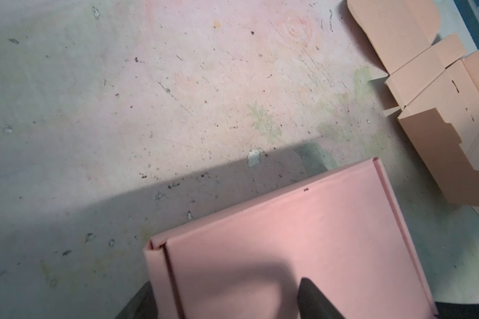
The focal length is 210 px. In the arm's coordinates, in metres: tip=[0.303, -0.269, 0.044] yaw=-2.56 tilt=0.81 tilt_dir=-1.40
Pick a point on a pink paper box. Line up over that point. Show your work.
Pink paper box: pixel (324, 230)
Spot straight below the gripper: (224, 289)
Offset right in the image ≈ 0.054 m
Offset up in the image ≈ 0.023 m
Image right, in the arm's axes = (cos(yaw), sin(yaw)) = (cos(-2.56), sin(-2.56)) = (-0.836, -0.549)
Image up, in the arm's axes = (-sin(yaw), cos(yaw)) = (0.549, -0.836)
Move = offset right · image right + offset up · image up = 0.054 · (-0.836, -0.549) + 0.023 · (0.549, -0.836) = (-0.033, -0.049) m
New position = tip + move = (0.303, -0.269) + (-0.033, -0.049) = (0.270, -0.318) m
Length of the move = √((-0.033)² + (-0.049)²) = 0.059 m
Already lined up (within 0.02 m)? 0.059 ≥ 0.02, so no
